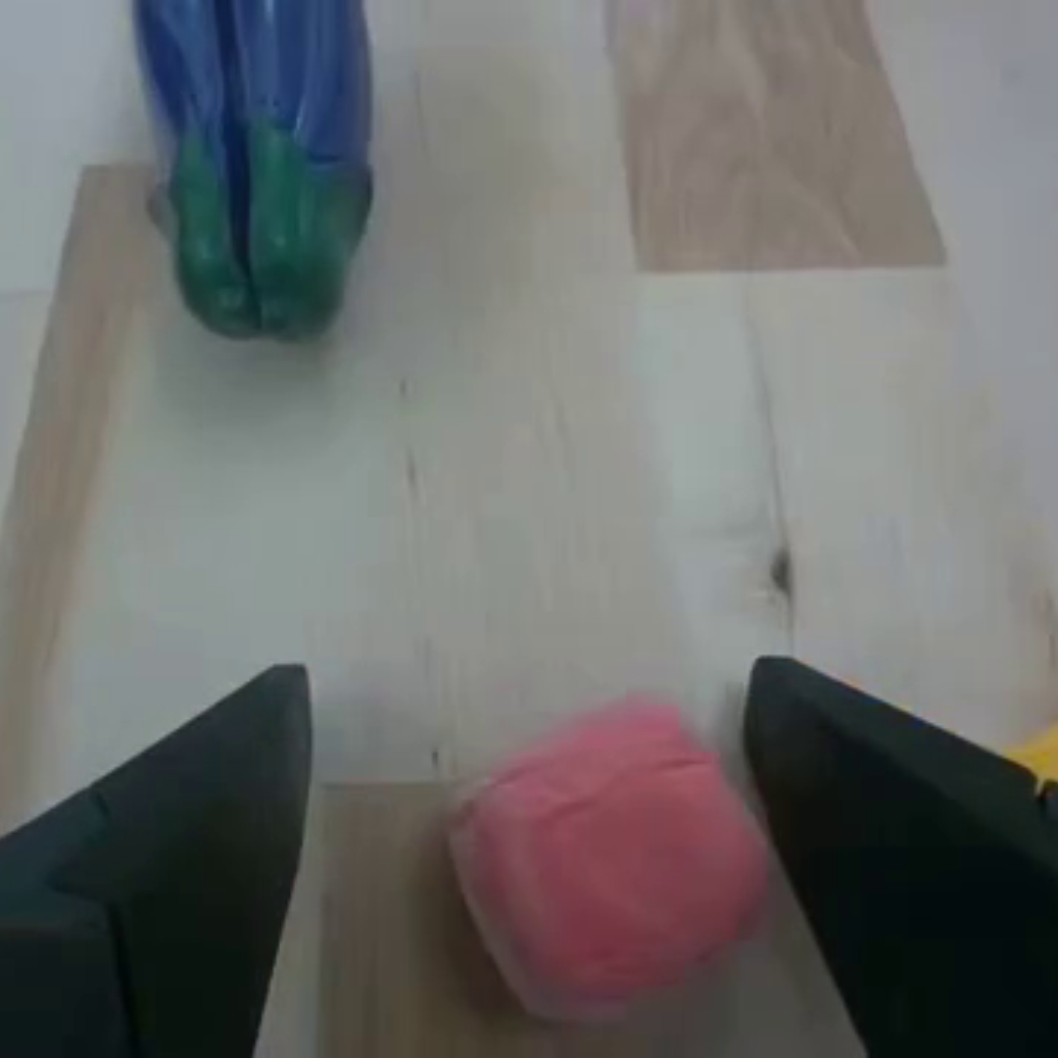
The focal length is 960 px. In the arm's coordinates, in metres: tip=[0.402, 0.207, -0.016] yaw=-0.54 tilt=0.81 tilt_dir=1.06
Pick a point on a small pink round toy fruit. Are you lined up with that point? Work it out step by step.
Small pink round toy fruit: at (609, 853)
Going straight down, the gripper lands at: (533, 705)
Gap right in the picture: about 0.005 m
Gap up in the picture: about -0.019 m
Picture right, in the arm's axes = (cos(yaw), sin(yaw)) = (cos(-0.54), sin(-0.54)) = (0.858, -0.514)
Picture up, in the arm's axes = (-sin(yaw), cos(yaw)) = (0.514, 0.858)
Move = gap right * picture right + gap up * picture up = 0.005 * (0.858, -0.514) + (-0.019) * (0.514, 0.858) = (-0.005, -0.019) m
New position = tip + move = (0.402, 0.207) + (-0.005, -0.019) = (0.397, 0.188) m
Distance to move = sqrt((-0.005)^2 + (-0.019)^2) = 0.01965 m
Lined up (within 0.02 m)? 0.01965 < 0.02, so yes
